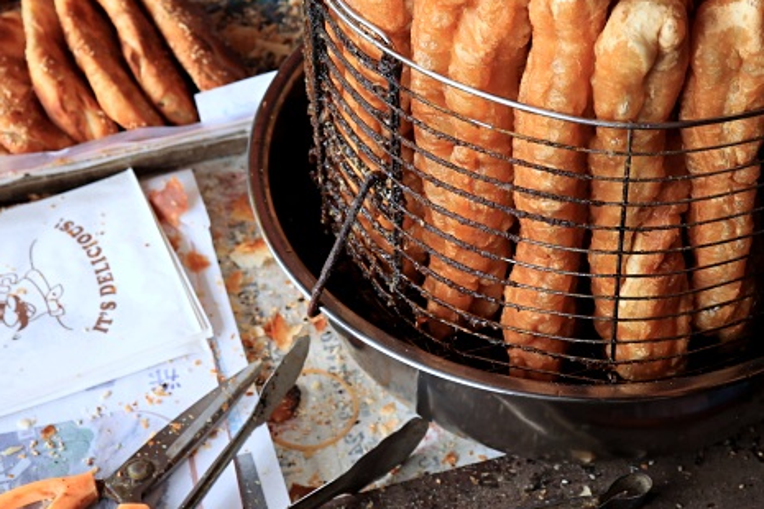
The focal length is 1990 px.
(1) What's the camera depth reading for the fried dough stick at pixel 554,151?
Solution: 43.0 in
